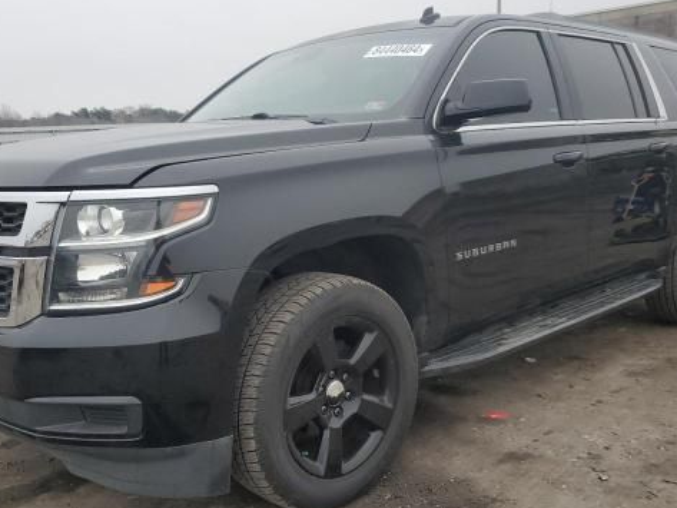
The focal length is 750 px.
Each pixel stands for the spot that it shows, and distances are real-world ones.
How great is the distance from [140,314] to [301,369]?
658 mm

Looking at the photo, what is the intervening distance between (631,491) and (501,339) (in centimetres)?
87

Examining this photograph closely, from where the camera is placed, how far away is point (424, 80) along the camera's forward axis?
325 cm

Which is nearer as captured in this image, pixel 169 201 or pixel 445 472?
pixel 169 201

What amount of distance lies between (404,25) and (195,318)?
7.17ft

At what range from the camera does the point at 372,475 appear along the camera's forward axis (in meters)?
2.86

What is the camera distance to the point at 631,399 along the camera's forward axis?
3.85m

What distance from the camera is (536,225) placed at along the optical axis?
3583 millimetres

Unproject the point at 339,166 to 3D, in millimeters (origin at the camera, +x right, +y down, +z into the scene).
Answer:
(5, -317, 2736)

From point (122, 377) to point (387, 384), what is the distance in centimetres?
108

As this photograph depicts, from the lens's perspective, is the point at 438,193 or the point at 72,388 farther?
the point at 438,193

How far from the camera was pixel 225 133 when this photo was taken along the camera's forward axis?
2.71m

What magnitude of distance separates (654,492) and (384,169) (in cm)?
161

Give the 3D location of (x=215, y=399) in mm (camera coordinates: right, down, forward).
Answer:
(-388, 460, 2355)

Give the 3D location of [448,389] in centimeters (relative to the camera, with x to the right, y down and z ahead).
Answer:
(60, 74, 407)

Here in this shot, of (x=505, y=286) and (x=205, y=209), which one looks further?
(x=505, y=286)

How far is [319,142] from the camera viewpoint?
277 cm

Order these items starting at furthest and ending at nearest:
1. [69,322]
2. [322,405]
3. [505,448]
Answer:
[505,448], [322,405], [69,322]

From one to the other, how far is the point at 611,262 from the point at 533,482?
1.75 m

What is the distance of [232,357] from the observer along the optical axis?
2.38 meters

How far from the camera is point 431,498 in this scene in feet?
9.37

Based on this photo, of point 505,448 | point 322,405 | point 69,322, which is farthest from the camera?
point 505,448

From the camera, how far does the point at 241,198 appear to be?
7.90 feet
